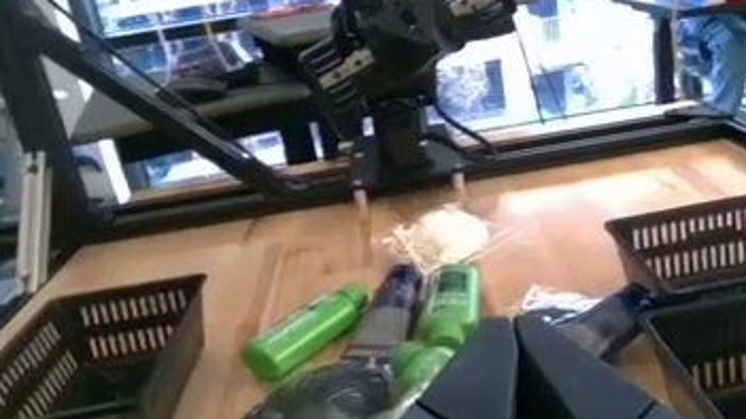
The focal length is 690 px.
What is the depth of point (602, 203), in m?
0.651
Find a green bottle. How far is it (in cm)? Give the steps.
Location: (279, 349)
Endpoints: (251, 369), (364, 293)
Apparent size = √((364 - 251)² + (369 - 293)²) = 136 px
Real size ≈ 9.6 cm
Depth = focal length × real size / apparent size = 690 × 9.6 / 136 = 48.7 cm
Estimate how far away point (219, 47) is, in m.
1.417
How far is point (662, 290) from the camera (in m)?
0.397
